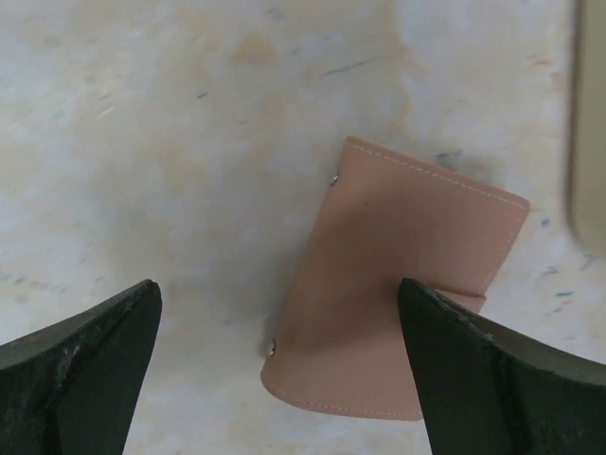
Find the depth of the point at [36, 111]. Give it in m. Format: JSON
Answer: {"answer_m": 0.130}
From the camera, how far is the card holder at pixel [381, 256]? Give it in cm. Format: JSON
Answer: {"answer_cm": 15.0}
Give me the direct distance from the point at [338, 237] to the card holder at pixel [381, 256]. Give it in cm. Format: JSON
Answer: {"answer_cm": 1.8}
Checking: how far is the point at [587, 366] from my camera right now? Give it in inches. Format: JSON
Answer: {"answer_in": 3.1}
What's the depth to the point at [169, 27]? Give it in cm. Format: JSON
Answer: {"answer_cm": 13.1}
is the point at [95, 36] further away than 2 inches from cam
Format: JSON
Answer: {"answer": true}
